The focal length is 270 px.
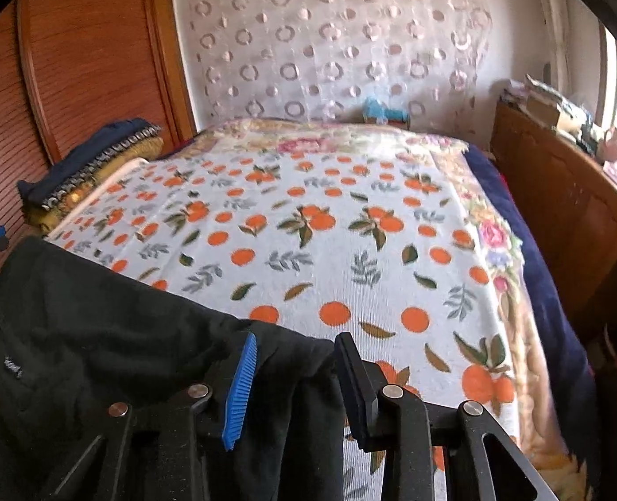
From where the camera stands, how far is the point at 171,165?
1.405ft

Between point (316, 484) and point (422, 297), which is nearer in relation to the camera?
point (316, 484)

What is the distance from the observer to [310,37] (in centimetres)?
157.4

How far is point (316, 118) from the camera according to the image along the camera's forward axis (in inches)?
78.44

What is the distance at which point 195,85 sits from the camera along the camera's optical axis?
193.6 centimetres

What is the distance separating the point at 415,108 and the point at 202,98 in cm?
170.3

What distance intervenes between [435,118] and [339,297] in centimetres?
205.7

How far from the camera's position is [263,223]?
10.59 inches

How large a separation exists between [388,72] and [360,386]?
6.980 ft

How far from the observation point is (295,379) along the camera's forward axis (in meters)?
0.132

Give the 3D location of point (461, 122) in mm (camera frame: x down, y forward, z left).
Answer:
(-958, 1686, -1135)

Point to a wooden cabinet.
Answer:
(563,217)

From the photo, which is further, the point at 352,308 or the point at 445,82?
the point at 445,82

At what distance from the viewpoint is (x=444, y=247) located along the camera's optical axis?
0.234 metres

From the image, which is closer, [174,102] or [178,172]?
[178,172]

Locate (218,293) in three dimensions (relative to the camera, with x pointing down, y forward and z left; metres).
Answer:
(0.032, 0.205, 0.069)

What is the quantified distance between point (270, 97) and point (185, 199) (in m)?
1.985

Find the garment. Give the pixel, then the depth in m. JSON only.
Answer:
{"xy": [89, 332], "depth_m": 0.157}

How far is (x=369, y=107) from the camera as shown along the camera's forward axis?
1.791m
